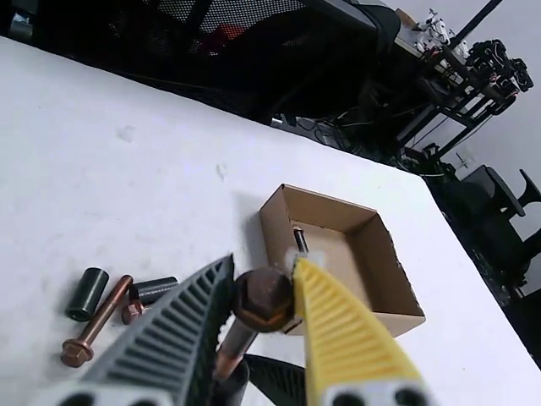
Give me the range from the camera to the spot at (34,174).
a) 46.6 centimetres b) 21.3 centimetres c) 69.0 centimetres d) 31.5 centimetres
d
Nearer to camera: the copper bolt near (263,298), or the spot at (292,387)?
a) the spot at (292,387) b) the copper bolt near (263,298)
b
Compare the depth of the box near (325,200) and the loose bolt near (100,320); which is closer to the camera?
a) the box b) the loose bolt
b
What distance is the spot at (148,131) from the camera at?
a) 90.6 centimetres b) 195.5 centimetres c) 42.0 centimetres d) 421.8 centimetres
c
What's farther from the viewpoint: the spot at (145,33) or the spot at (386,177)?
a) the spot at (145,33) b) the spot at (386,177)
b
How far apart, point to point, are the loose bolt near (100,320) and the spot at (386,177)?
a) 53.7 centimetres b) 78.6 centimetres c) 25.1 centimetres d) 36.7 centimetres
a
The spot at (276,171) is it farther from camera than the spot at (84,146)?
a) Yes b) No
a
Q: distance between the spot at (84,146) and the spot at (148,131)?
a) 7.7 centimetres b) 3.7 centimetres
a
